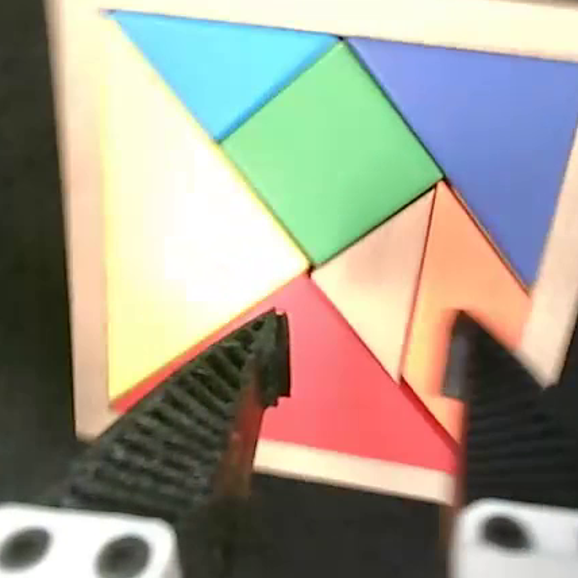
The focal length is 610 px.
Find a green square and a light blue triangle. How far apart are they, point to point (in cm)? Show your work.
Green square: at (331, 151), depth ~ 14.0 cm
Light blue triangle: at (231, 56), depth ~ 13.6 cm
Gap in the image plane ~ 3.0 cm
Depth gap = 14.0 - 13.6 = 0.4 cm
Total distance = sqrt(gap in the image plane**2 + depth gap**2) = sqrt(3.0**2 + 0.4**2) = 3.0 cm
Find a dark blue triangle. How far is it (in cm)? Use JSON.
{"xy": [493, 123], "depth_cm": 13.4}
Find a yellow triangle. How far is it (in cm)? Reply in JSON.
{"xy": [182, 238], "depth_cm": 15.3}
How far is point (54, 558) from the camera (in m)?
0.072
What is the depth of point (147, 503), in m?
0.082
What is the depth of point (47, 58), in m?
0.146
